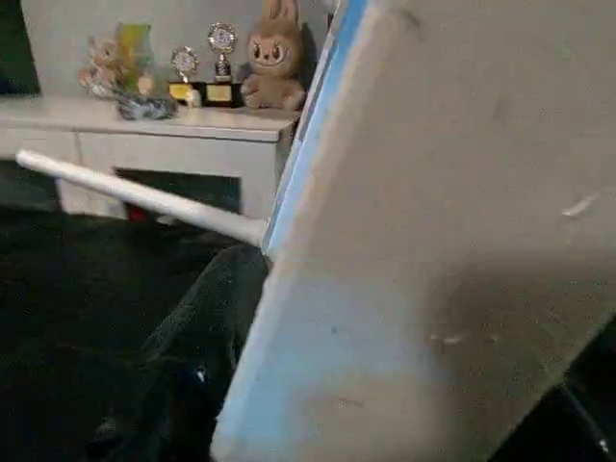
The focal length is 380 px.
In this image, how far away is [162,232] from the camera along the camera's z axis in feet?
2.060

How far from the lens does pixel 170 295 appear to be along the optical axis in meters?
0.461

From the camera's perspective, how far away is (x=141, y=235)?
61.8 cm

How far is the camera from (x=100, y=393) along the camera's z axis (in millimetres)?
323

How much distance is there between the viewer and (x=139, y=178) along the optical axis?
66.1cm

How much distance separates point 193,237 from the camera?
612mm

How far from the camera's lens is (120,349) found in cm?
37.1

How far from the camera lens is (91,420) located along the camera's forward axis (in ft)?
0.974

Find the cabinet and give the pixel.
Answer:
(143,158)
